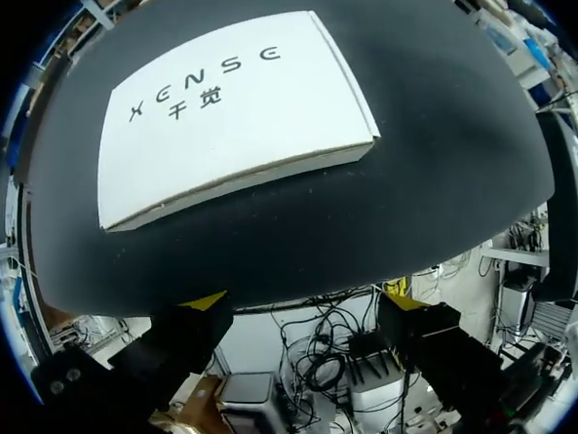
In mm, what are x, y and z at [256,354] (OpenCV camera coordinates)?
(-160, 630, 786)

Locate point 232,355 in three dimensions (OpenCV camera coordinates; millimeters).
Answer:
(-284, 655, 793)

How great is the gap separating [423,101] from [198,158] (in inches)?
7.76

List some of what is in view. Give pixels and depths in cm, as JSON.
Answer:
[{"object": "box", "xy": [238, 115], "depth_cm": 10.2}]

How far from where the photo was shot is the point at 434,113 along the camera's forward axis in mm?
141

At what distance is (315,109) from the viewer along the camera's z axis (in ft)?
0.330

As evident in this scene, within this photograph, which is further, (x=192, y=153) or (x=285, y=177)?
(x=285, y=177)

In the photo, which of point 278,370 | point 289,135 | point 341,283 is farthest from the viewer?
point 278,370

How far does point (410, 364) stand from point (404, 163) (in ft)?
0.457

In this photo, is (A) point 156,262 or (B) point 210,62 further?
(A) point 156,262

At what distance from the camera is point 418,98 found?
0.143m

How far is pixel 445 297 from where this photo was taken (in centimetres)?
83.8

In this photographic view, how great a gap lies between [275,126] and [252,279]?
0.101m

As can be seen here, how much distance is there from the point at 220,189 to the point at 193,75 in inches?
3.39

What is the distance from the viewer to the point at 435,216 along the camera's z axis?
136mm

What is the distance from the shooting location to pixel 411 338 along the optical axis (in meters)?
0.060

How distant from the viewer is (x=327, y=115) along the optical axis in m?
0.100

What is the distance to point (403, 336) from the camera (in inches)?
2.65
